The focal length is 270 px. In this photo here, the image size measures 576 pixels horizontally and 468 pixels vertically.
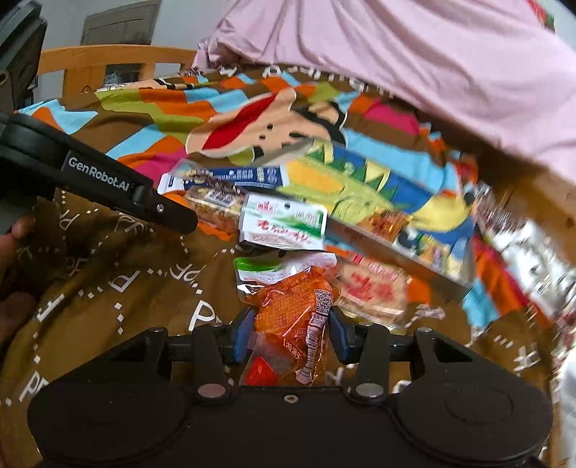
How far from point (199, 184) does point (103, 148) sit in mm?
178

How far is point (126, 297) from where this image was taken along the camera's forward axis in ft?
0.522

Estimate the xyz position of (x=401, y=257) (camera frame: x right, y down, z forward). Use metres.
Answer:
(0.129, 0.010, 0.295)

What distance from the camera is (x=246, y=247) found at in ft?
0.859

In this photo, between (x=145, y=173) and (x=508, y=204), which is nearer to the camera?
(x=145, y=173)

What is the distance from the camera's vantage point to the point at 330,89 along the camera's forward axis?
60.0 cm

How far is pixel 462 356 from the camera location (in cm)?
6.6

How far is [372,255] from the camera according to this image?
31.4 cm

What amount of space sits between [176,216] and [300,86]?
58.5 cm

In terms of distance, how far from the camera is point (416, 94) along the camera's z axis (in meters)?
0.584

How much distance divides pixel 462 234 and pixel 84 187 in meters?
0.478

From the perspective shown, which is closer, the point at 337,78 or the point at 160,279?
the point at 160,279

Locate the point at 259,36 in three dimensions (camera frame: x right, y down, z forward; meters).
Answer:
(-0.111, -0.741, 0.721)

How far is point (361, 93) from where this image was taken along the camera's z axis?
0.601 meters

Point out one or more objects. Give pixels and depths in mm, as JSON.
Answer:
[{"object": "red-printed packet", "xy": [370, 288], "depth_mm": 243}, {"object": "orange snack packet", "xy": [293, 323], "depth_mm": 133}]

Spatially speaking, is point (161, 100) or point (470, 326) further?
point (161, 100)

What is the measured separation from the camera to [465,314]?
0.866ft

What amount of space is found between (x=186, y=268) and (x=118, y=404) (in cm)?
18.4
